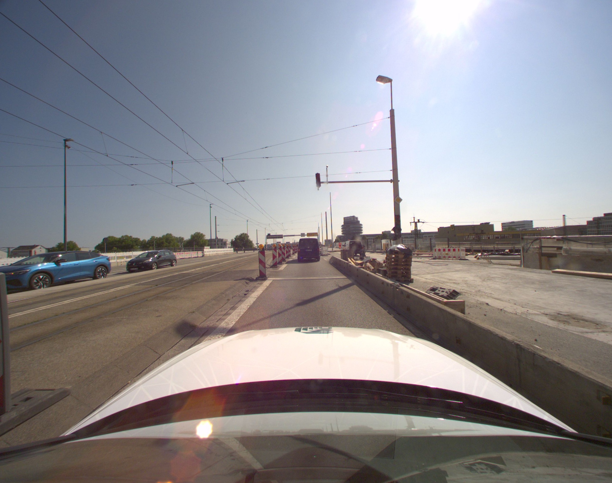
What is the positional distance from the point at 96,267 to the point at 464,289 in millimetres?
16965

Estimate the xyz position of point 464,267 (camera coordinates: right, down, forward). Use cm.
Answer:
(806, 139, 1199)

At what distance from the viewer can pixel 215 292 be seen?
260 inches

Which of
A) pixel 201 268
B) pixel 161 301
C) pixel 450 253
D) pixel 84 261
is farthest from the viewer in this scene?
pixel 450 253

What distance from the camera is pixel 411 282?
8275mm

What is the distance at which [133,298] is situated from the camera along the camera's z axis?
634 cm

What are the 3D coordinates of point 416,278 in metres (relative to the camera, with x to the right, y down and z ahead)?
(4.55, 1.60, 9.78)

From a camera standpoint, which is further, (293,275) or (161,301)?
(293,275)

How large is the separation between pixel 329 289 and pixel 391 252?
3784 mm

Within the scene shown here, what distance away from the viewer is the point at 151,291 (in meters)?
7.45

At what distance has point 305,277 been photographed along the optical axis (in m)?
10.2

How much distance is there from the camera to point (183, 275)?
11.1 m

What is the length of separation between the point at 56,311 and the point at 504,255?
1141 inches

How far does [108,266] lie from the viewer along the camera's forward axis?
1266cm

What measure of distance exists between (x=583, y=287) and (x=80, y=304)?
14.0 metres

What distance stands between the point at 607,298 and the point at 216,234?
61.6m

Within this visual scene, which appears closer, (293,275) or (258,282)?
(258,282)

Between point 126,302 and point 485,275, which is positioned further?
point 485,275

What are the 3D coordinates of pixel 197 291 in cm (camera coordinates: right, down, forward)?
(-337, 151, 686)

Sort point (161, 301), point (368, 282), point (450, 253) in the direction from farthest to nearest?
point (450, 253) > point (368, 282) > point (161, 301)

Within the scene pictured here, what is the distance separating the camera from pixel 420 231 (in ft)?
144

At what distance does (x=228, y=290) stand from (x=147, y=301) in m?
2.02

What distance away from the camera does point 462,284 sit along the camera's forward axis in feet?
26.5
